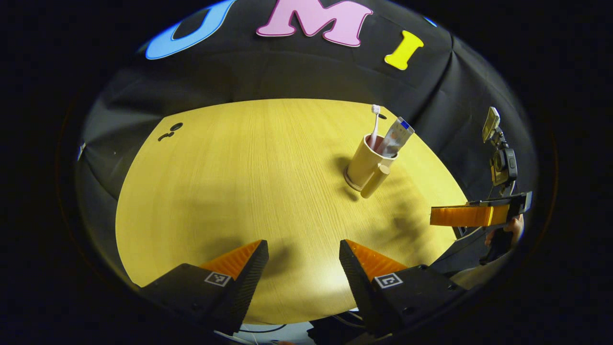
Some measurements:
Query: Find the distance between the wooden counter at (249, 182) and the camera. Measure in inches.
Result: Around 11.5 in.
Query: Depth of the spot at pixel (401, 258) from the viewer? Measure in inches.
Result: 8.8 in, roughly.
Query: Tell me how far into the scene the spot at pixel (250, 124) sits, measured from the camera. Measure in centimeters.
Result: Maybe 41.3 cm.
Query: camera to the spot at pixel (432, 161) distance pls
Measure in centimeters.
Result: Maybe 44.1 cm.
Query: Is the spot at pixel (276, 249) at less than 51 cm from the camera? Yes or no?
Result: yes
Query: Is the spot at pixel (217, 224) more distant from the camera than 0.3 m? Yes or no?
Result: no
